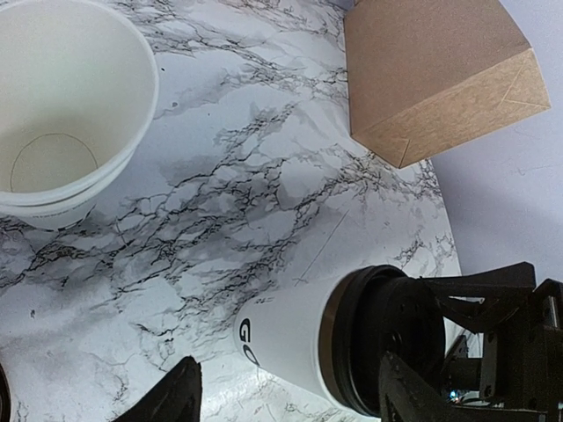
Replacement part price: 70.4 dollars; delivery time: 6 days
Query: What distance separates the white cup at (281, 338) from the camera?
Result: 163 mm.
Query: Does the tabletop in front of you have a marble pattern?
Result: Yes, it does.
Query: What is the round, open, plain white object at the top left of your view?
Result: A white cup.
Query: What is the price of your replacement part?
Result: 70.4 dollars
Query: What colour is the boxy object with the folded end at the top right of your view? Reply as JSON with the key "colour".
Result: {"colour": "brown"}
